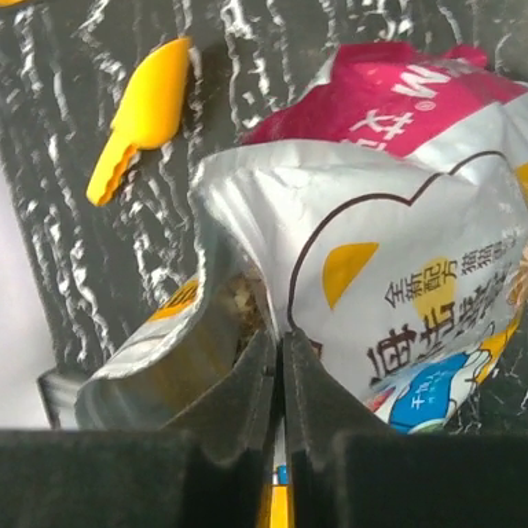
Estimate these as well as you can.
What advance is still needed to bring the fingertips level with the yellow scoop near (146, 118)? 31.7 cm
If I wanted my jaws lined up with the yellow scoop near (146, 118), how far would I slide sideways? 12.0 cm left
